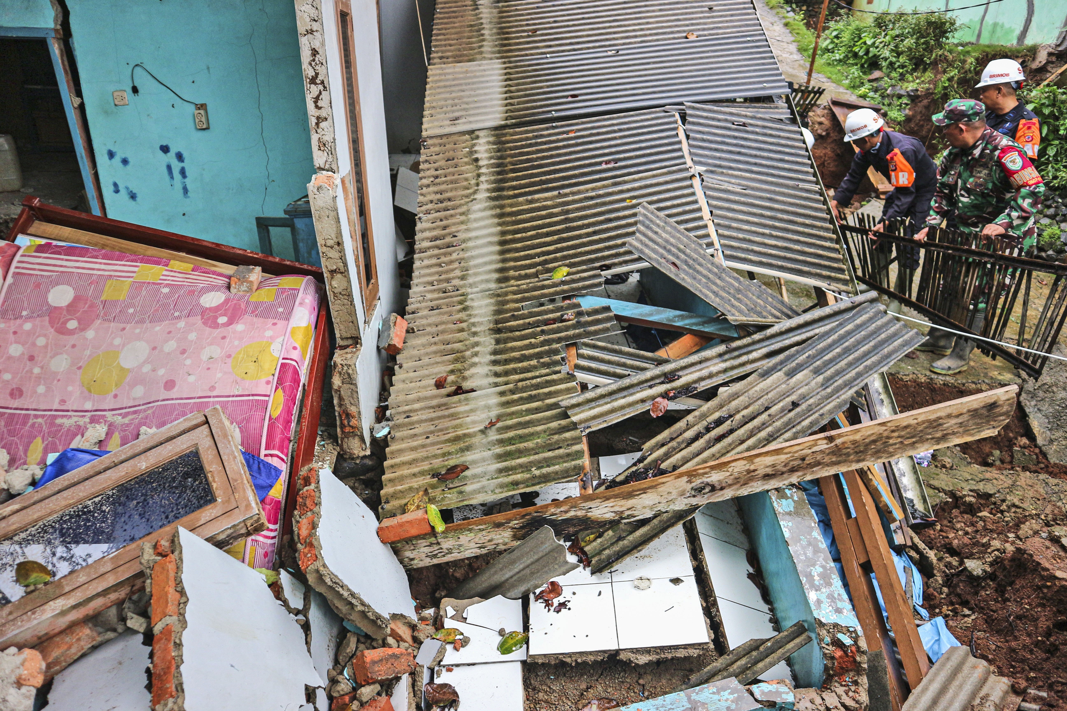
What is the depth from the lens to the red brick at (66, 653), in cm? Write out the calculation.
Edges: (44, 678), (103, 631)
Physical size across the line of sight ≈ 32.0 cm
Size in pixels = √((103 − 44)² + (678 − 631)²) = 75 px
Focal length ≈ 620 px
Distance from the camera = focal length × physical size / size in pixels = 620 × 32.0 / 75 = 264.5 cm
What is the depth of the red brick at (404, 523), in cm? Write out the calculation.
Edges: (377, 534), (428, 520)
Physical size across the line of sight ≈ 31.7 cm
Size in pixels = √((428 − 377)² + (534 − 520)²) = 53 px
Distance from the camera = focal length × physical size / size in pixels = 620 × 31.7 / 53 = 370.8 cm
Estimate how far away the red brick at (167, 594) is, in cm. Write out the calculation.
Edges: (172, 554), (152, 626)
Physical size across the line of sight ≈ 30.6 cm
Size in pixels = √((172 − 152)² + (626 − 554)²) = 75 px
Distance from the camera = focal length × physical size / size in pixels = 620 × 30.6 / 75 = 253.0 cm
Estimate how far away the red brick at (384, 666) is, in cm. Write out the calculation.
Edges: (353, 669), (413, 658)
Physical size across the line of sight ≈ 32.9 cm
Size in pixels = √((413 − 353)² + (669 − 658)²) = 61 px
Distance from the camera = focal length × physical size / size in pixels = 620 × 32.9 / 61 = 334.4 cm
